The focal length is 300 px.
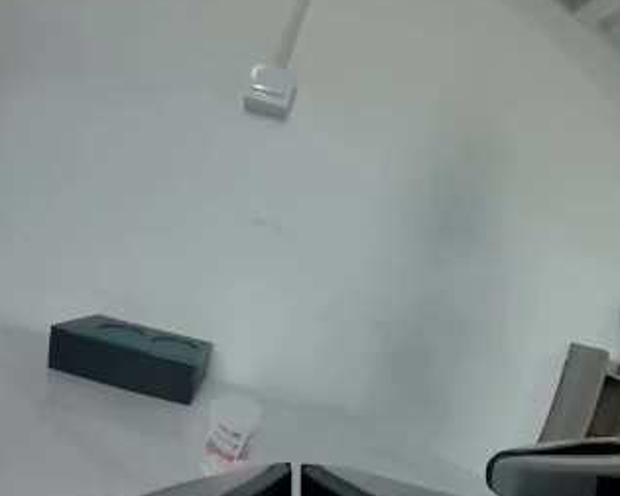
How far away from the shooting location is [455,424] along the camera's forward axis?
23.91 inches

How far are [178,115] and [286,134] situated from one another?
0.220 m

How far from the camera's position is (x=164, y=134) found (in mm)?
559

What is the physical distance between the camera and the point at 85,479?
0.559 ft

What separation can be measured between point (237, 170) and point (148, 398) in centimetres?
43.6

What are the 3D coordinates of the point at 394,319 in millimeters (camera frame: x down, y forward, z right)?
(147, 603, 181)

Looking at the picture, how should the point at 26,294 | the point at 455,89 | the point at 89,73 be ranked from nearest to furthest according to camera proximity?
1. the point at 26,294
2. the point at 89,73
3. the point at 455,89

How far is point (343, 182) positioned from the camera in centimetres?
61.6

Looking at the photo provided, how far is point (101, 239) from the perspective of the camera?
51.1 cm

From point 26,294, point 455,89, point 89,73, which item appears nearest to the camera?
point 26,294

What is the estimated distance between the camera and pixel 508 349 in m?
0.660

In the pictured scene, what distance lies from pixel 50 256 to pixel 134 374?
0.340 m

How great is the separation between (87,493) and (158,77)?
71.0 cm

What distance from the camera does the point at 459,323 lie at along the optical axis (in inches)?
25.01

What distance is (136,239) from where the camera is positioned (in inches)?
20.67

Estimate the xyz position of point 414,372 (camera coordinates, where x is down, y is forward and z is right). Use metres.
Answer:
(0.269, 0.599, 0.236)

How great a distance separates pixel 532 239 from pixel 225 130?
0.787 metres

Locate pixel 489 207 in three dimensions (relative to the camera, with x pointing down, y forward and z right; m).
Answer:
(-0.113, 0.685, 0.434)

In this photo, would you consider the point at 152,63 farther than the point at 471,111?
No

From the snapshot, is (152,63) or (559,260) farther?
(559,260)

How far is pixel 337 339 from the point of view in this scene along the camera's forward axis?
1.885ft

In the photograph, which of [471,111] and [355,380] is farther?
[471,111]

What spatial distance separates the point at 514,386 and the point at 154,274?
36.18 inches
